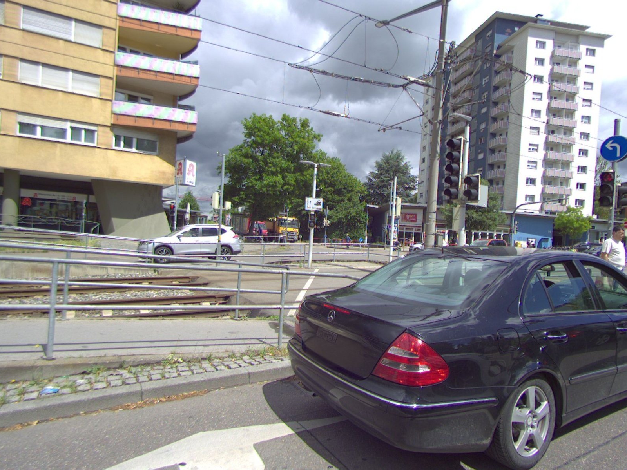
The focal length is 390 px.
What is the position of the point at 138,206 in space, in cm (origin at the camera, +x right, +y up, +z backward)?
(-1137, 177, -2490)

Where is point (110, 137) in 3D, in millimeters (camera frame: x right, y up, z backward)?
(-12141, 5580, -23029)

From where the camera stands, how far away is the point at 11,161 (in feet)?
68.3

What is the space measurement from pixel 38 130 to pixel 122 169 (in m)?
4.57

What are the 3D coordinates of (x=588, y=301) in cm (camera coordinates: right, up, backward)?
(227, -53, -320)

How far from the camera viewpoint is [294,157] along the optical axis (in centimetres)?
3301

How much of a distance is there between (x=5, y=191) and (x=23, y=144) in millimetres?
2781

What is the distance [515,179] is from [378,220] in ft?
78.7

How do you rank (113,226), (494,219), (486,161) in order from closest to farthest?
(113,226) < (494,219) < (486,161)

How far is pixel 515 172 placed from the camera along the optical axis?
65.1 metres

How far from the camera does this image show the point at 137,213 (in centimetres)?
2488

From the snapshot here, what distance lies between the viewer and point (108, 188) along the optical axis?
24126 mm

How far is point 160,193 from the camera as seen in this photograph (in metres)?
28.9

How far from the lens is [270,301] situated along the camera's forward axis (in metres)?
7.90

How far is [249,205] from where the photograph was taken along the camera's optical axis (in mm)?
32050

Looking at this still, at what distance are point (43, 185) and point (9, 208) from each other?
11.2ft

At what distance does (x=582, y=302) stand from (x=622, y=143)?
8290 millimetres

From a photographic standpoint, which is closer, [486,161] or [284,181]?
[284,181]

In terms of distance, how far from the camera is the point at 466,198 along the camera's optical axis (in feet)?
29.0

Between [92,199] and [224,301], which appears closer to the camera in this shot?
[224,301]

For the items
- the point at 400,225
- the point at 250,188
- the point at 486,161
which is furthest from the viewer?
the point at 486,161

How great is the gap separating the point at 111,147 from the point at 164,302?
1832cm

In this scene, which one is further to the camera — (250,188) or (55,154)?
(250,188)
